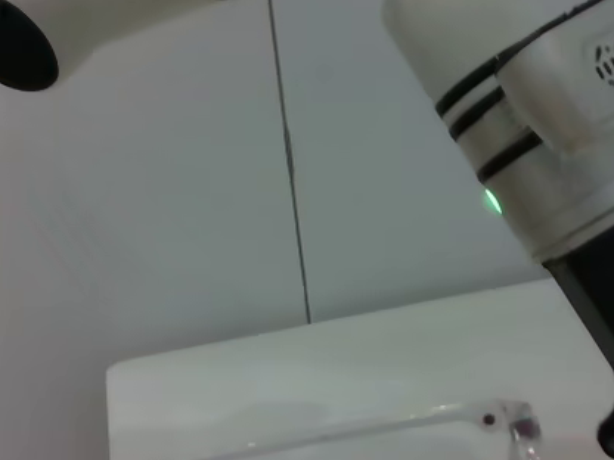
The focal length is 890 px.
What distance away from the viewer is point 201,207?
0.91m

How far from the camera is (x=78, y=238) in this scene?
885 mm

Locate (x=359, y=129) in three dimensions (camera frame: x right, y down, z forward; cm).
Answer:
(5.5, -10.6, 94.4)

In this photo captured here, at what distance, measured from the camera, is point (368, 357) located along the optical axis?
83.9 cm

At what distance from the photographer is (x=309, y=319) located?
38.29 inches

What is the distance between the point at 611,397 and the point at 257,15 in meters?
0.49

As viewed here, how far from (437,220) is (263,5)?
30.0cm

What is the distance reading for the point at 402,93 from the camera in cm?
94.9

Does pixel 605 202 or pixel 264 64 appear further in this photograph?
pixel 264 64

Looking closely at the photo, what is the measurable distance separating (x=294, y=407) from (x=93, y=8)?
0.39m

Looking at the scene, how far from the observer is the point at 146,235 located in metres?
0.90

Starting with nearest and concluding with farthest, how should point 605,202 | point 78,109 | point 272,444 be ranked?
point 605,202
point 272,444
point 78,109

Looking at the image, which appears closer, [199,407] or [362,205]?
[199,407]

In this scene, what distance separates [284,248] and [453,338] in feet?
0.67

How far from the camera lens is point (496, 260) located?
3.359 ft

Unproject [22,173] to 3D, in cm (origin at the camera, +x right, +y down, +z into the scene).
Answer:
(-27.0, -5.4, 86.0)

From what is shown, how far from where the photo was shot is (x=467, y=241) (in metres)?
1.01

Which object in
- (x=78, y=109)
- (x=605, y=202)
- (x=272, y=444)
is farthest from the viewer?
(x=78, y=109)

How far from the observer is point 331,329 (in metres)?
0.92

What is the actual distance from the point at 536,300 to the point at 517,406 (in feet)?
0.92

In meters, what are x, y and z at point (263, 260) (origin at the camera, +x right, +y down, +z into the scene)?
(-0.046, 0.032, 0.938)

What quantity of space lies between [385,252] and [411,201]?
0.06 metres

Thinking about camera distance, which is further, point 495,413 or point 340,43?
point 340,43
